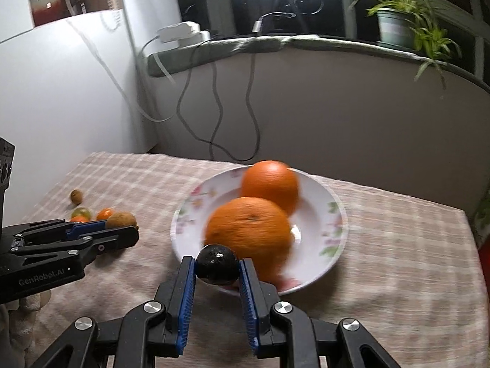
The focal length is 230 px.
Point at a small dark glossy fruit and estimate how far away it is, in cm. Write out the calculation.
Position in the image: (217, 268)
Endpoints: (214, 284), (223, 245)
Size in the image = √((223 - 214)² + (284 - 245)²) = 40 px
Physical size ≈ 2.1 cm
Depth = focal length × physical size / size in the image = 230 × 2.1 / 40 = 12.1 cm
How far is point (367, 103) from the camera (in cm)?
41.0
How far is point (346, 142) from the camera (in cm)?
50.0
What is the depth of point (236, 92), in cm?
53.8
